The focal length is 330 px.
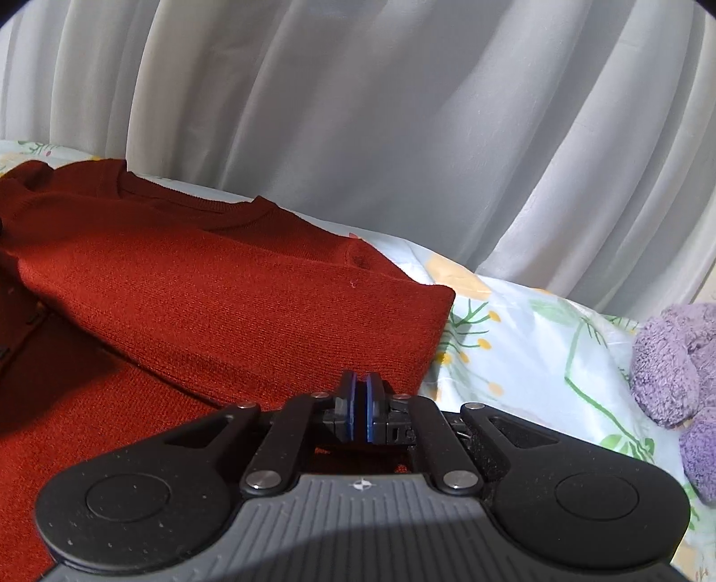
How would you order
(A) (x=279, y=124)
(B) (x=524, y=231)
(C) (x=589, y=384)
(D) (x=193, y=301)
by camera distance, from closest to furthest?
(D) (x=193, y=301)
(C) (x=589, y=384)
(A) (x=279, y=124)
(B) (x=524, y=231)

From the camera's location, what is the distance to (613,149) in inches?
10.72

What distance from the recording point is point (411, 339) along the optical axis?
0.174 meters

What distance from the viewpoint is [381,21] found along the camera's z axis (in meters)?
0.240

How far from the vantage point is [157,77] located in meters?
0.243

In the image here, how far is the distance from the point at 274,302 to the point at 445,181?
0.251 m

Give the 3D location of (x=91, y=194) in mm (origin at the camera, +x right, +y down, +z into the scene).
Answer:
(-238, -95, 205)

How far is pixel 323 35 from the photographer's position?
251 millimetres

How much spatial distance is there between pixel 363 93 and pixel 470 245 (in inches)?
8.37

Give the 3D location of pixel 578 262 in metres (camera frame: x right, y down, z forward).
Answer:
(0.274, -0.053, 0.363)

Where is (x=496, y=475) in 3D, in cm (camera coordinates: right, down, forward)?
(2.8, 3.7, 6.1)

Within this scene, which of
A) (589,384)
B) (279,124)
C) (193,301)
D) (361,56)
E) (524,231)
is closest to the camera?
(193,301)

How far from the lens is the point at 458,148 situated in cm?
31.6

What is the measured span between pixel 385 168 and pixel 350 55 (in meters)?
0.130

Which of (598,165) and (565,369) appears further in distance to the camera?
(598,165)

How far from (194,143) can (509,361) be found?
38.9 cm

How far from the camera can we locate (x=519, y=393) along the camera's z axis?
0.191 metres

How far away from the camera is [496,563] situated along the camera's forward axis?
0.035 meters

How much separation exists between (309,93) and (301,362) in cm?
28.2

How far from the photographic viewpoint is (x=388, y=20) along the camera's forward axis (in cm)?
23.9

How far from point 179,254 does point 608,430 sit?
0.313m

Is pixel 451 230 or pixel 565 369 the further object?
pixel 451 230

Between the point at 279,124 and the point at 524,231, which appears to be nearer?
the point at 279,124
